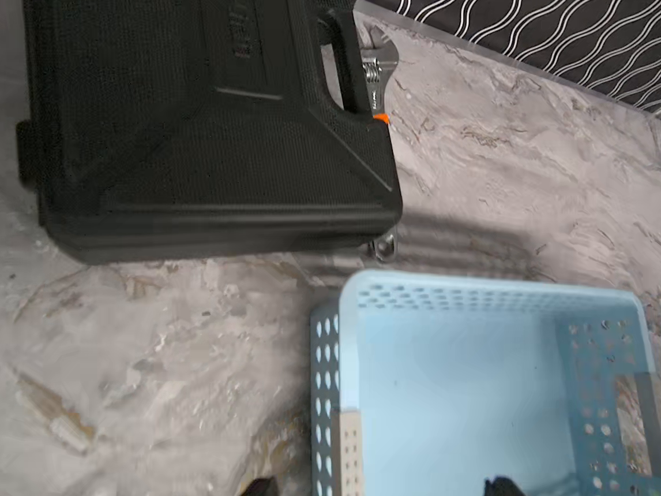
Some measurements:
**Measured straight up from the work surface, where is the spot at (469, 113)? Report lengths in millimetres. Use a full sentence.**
Measured up from the work surface, the spot at (469, 113) is at 0 millimetres.

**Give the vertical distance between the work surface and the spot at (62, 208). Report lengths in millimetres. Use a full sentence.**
The spot at (62, 208) is 64 millimetres above the work surface.

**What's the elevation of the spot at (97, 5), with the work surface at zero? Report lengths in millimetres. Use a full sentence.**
Measured up from the work surface, the spot at (97, 5) is at 68 millimetres.

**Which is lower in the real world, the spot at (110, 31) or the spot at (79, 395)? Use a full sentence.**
Of the spot at (110, 31) and the spot at (79, 395), the spot at (79, 395) is lower.

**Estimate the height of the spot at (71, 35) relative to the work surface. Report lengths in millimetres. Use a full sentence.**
Measured up from the work surface, the spot at (71, 35) is at 68 millimetres.

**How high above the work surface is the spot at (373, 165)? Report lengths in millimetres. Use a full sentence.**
Relative to the work surface, the height of the spot at (373, 165) is 66 millimetres.

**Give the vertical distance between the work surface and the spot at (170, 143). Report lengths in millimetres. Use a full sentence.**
Measured up from the work surface, the spot at (170, 143) is at 66 millimetres.

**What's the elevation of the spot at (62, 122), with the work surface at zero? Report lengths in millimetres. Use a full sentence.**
Relative to the work surface, the height of the spot at (62, 122) is 66 millimetres.

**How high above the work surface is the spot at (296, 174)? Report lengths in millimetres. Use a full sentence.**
Measured up from the work surface, the spot at (296, 174) is at 66 millimetres.

